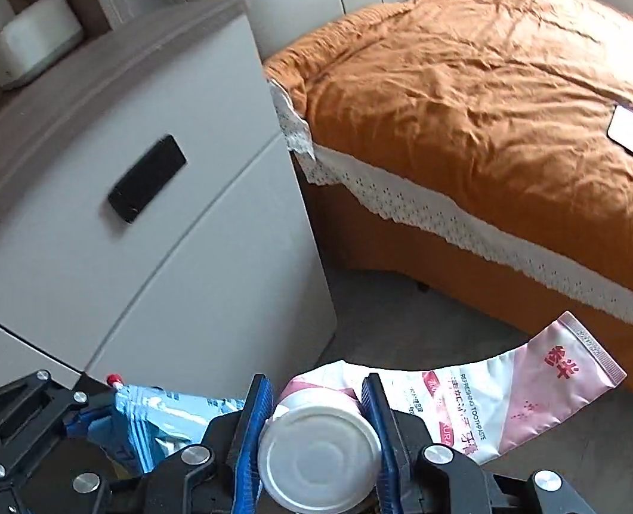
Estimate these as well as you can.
Question: What's the distance to the surface at column 409, row 313 from the camera position? Measure in centimeters. Round it. Tell me briefly.
Answer: Approximately 91 cm.

Question: Can you tell how far the surface at column 199, row 72 is from the camera? Measure in centimeters. Round it. Tell me briefly.
Answer: Depth: 27 cm.

Question: How far do you reckon the surface at column 409, row 313 is from the surface at column 219, row 242? Measure in centimeters. Round it. Tell me briefly.
Answer: Approximately 65 cm.

Question: What's the camera depth reading for the surface at column 394, row 358? Measure in centimeters. Round it. Tell me briefly.
Answer: 85 cm or so.

Question: Along the viewing direction, how far away is the surface at column 127, row 158? Measure in centimeters. Round it. Tell me briefly.
Answer: 25 cm.

Question: please estimate depth for the surface at column 219, row 242
Measure in centimeters. Round it. Tell me briefly.
Answer: About 38 cm from the camera.

